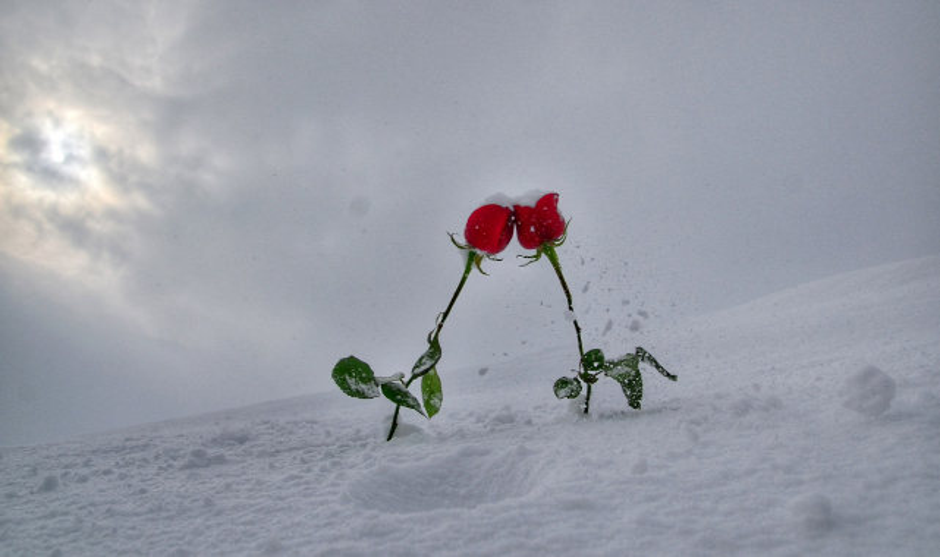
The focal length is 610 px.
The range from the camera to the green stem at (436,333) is 62 centimetres.
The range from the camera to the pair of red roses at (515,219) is 60 centimetres.
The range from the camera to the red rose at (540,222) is 59 centimetres.
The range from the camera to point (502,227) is 59 centimetres.
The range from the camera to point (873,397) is 50 centimetres.
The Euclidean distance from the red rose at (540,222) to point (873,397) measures 31 centimetres.
